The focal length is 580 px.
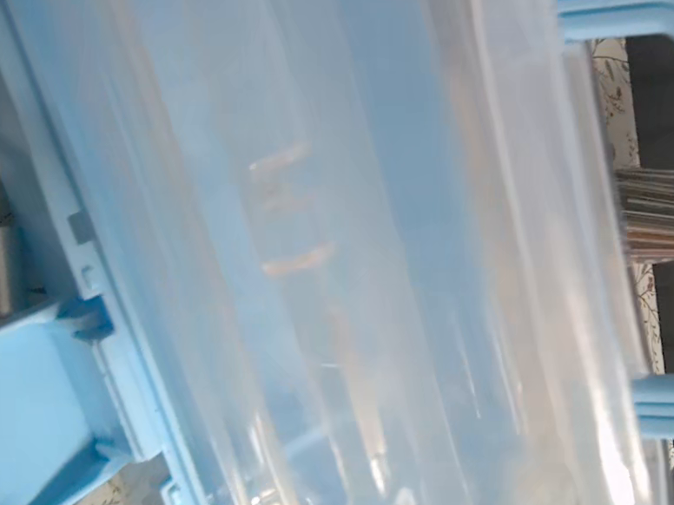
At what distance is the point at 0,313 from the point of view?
19.9 cm

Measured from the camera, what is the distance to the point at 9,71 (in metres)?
0.135

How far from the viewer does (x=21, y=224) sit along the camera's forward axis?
0.657ft

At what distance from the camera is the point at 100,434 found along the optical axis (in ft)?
0.578

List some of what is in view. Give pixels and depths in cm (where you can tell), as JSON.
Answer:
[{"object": "blue latch", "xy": [3, 423], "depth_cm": 16.1}, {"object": "clear lid", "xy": [384, 137]}]

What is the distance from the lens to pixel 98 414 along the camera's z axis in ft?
0.565

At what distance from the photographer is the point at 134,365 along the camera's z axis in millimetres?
150
